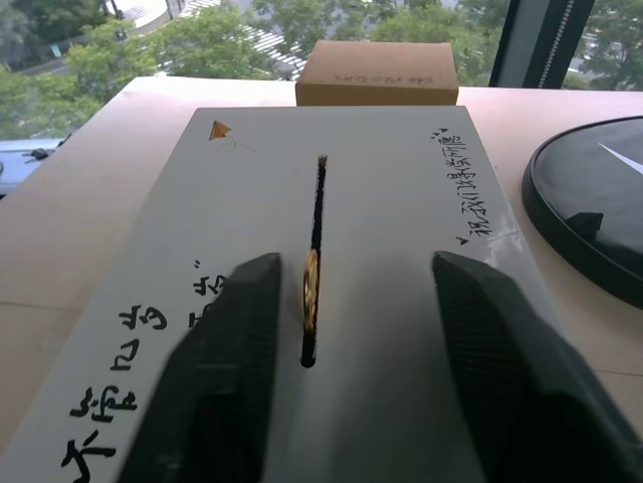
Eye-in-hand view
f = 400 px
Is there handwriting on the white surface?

Yes, there is black handwriting on the white surface.

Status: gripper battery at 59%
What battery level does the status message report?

The gripper battery is at 59%.

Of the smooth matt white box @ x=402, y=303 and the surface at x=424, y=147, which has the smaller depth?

the smooth matt white box @ x=402, y=303

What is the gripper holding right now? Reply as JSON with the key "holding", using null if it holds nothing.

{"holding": null}

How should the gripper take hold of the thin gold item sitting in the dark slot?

Line the fingers up on either side of its flat faces, close gently, and pull it straight out along the slot's opening.

